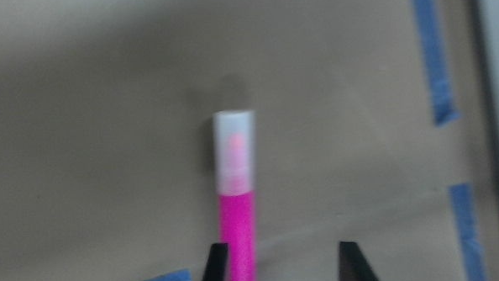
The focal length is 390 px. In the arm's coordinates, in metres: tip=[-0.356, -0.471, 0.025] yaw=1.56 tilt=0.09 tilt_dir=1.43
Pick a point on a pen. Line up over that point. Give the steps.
Pen: pixel (237, 215)
Spot straight below the gripper: (273, 232)
Gap right in the image: about -0.017 m
Gap up in the image: about 0.013 m
Image right, in the arm's axes = (cos(yaw), sin(yaw)) = (cos(1.56), sin(1.56)) = (0.011, 1.000)
Image up, in the arm's axes = (-sin(yaw), cos(yaw)) = (-1.000, 0.011)
Move = gap right * image right + gap up * image up = -0.017 * (0.011, 1.000) + 0.013 * (-1.000, 0.011) = (-0.013, -0.017) m
Target = tip + move = (-0.356, -0.471) + (-0.013, -0.017) = (-0.369, -0.488) m
Length of the move = sqrt((-0.013)^2 + (-0.017)^2) = 0.021 m
Lined up to begin with (within 0.02 m)? 0.021 >= 0.02, so no
